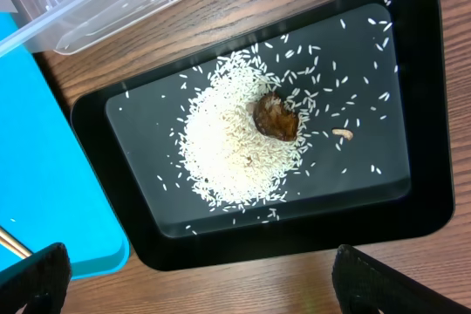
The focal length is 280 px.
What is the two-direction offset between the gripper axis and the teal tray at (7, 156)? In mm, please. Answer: Move the gripper 220 mm left and 62 mm down.
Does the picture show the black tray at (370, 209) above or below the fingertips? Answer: In the picture, the black tray at (370, 209) is above the fingertips.
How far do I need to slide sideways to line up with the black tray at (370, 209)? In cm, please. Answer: 15.4 cm right.
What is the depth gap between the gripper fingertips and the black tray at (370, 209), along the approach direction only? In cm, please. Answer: Approximately 14.2 cm.
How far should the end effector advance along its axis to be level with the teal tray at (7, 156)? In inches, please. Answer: That'd be 8.5 in.
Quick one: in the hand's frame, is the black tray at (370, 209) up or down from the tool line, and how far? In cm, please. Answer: Move 8.0 cm down.
